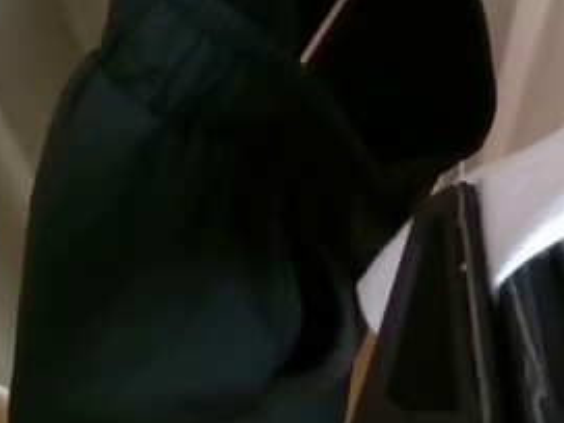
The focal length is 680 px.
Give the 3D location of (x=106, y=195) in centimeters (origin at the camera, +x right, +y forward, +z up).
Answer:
(-5.1, 21.9, 0.4)

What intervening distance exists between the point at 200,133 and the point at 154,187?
0.074ft

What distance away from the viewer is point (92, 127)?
0.21 meters

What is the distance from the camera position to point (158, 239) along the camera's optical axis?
23.6cm

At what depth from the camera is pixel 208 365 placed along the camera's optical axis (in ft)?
0.86

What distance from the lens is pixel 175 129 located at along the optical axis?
8.85 inches

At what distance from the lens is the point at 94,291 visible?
0.734ft

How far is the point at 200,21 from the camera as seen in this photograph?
0.21 meters

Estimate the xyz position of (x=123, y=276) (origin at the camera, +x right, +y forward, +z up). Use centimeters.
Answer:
(-4.9, 23.0, -2.1)

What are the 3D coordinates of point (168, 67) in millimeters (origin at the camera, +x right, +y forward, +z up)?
(-32, 214, 43)

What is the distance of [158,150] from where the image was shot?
225 millimetres

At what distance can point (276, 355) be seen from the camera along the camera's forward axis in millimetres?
302

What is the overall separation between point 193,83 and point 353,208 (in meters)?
0.11

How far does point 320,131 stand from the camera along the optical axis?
24.8 centimetres

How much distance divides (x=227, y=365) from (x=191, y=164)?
0.09m
